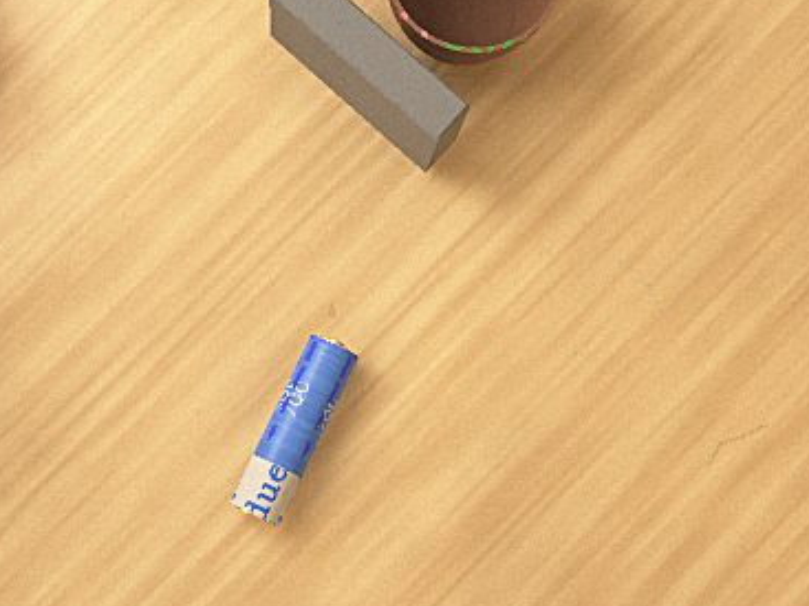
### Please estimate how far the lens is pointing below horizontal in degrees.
around 82 degrees

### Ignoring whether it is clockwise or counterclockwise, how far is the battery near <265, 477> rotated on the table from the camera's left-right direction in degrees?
around 65 degrees

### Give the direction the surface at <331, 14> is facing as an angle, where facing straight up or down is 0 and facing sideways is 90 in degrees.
around 0 degrees

